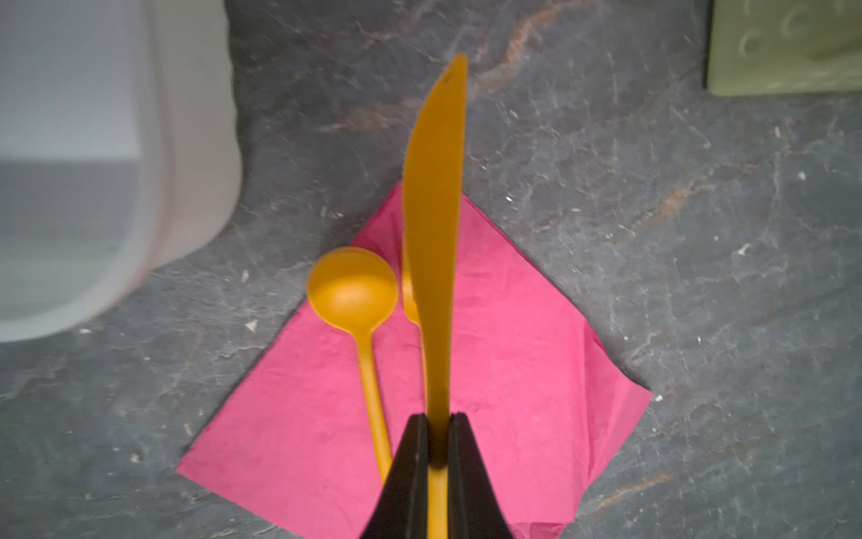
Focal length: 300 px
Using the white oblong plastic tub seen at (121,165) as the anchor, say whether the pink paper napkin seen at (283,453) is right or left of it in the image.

right

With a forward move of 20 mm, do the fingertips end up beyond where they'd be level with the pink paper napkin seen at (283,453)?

no

